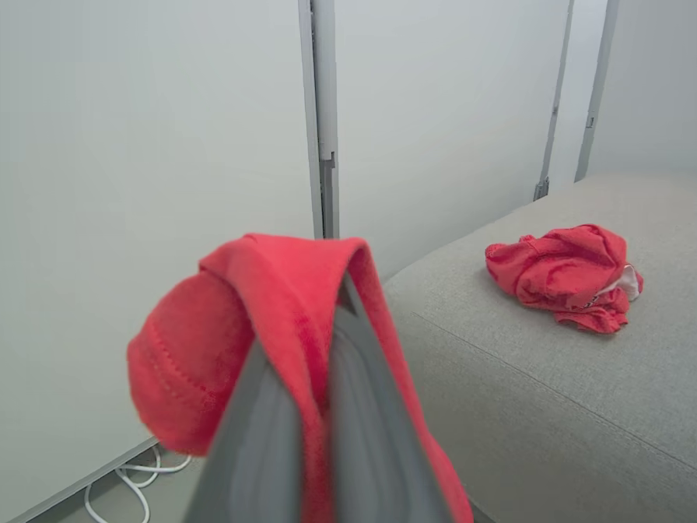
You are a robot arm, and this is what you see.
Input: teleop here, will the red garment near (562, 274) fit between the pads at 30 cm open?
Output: Yes
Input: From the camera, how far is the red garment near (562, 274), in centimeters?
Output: 45.2
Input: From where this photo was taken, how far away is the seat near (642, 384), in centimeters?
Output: 37.7
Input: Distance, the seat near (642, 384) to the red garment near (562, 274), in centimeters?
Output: 13.5
